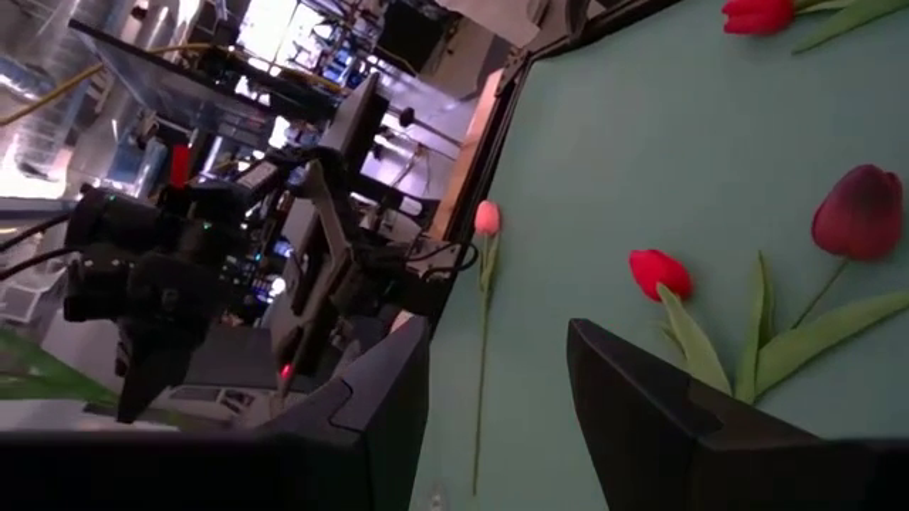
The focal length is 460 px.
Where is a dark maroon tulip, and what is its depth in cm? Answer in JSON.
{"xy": [857, 227], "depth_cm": 22.3}
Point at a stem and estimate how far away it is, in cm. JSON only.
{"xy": [841, 267], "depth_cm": 24.8}
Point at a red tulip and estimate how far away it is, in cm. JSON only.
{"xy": [658, 268], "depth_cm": 31.6}
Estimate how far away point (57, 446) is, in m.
0.035
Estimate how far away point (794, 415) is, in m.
0.243
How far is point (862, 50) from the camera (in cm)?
28.0
